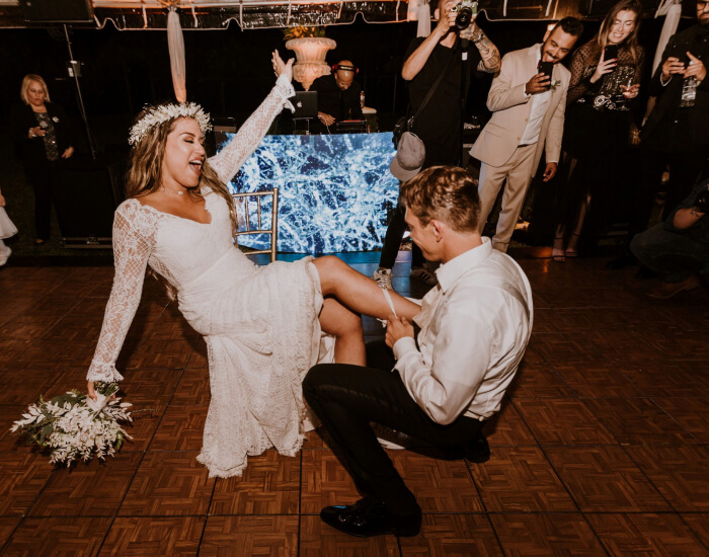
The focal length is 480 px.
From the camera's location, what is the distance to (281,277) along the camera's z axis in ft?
6.07

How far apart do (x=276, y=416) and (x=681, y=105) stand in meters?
3.75

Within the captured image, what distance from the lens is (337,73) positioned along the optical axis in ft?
19.3

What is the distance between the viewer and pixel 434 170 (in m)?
1.52

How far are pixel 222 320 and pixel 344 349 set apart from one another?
1.65 ft

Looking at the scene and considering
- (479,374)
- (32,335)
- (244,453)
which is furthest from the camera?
(32,335)

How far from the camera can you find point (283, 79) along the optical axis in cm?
237

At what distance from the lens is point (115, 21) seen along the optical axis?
6094 mm

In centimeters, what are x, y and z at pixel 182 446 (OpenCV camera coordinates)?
(-76, 75, 213)

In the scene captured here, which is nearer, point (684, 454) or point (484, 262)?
point (484, 262)

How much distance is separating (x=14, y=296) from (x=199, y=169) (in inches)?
98.4

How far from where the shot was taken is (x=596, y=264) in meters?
4.18

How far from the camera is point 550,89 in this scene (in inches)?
132

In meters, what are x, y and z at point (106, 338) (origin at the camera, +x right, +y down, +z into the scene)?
(-0.91, 0.22, 1.77)

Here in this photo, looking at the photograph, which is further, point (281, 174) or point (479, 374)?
point (281, 174)

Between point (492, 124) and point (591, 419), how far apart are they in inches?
87.6

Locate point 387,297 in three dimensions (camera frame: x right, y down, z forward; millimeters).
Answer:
(128, 73, 1863)

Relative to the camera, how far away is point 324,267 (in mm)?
1856

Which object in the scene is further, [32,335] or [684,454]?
[32,335]

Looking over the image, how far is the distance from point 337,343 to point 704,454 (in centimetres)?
168

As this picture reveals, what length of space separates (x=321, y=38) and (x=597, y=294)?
18.4 feet

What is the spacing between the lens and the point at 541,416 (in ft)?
7.64

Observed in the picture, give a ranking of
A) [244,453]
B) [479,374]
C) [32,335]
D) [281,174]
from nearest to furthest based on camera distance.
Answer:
[479,374]
[244,453]
[32,335]
[281,174]
